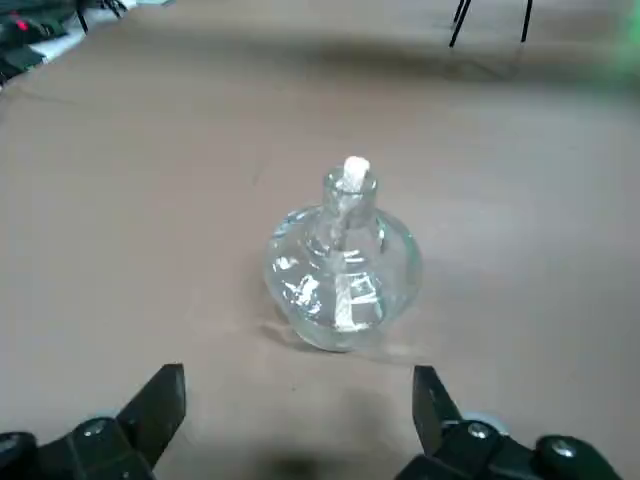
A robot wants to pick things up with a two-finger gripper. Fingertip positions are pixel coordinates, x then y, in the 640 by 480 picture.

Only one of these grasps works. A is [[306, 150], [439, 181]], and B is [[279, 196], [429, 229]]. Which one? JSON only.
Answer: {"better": "B", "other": "misses"}

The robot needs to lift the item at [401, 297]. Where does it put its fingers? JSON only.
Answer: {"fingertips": [[271, 208], [427, 248]]}

